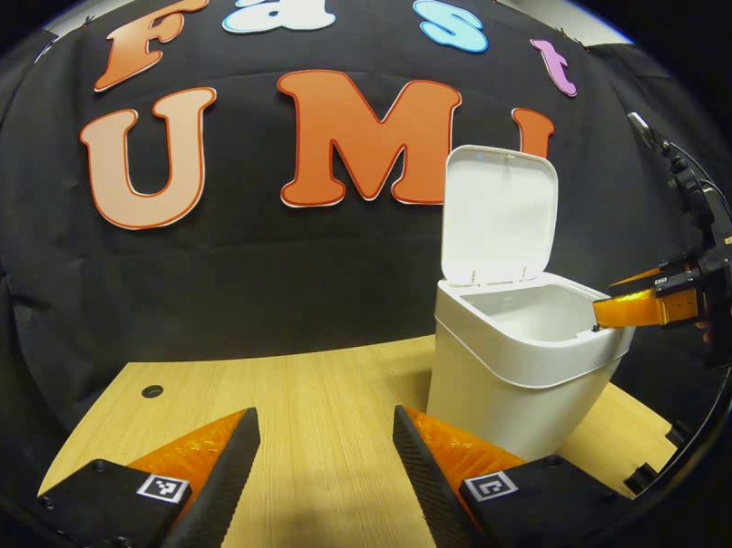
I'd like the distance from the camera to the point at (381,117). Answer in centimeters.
roughly 47.4 centimeters
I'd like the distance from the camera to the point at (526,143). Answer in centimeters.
roughly 55.8 centimeters
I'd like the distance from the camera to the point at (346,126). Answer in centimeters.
roughly 46.5 centimeters
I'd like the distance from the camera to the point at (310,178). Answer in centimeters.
roughly 49.1 centimeters
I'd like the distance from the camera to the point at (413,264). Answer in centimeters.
roughly 63.2 centimeters
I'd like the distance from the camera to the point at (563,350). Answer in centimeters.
roughly 19.0 centimeters
